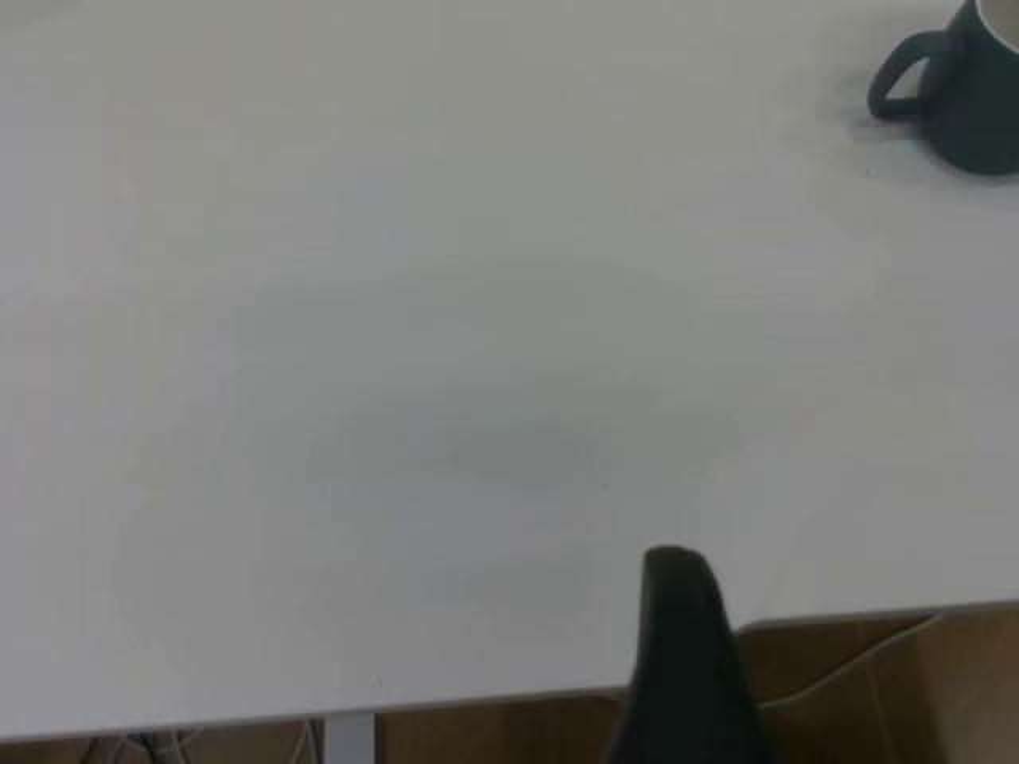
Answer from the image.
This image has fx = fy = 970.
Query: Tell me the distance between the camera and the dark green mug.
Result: 20.8 in.
